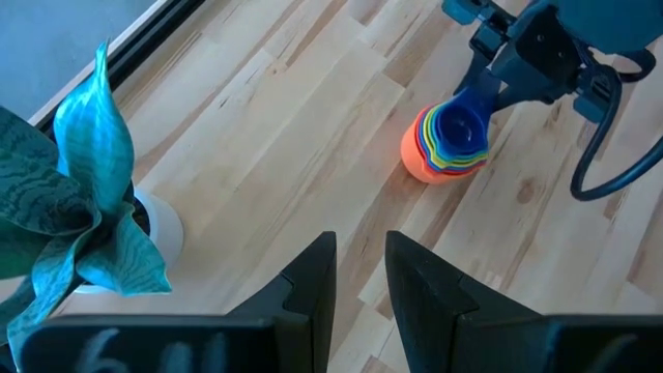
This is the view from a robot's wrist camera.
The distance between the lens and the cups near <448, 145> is 34.5 cm.
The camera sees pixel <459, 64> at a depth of 44.9 cm.
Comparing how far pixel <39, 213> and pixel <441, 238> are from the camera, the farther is pixel <441, 238>.
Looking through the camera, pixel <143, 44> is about 39.4 cm away.
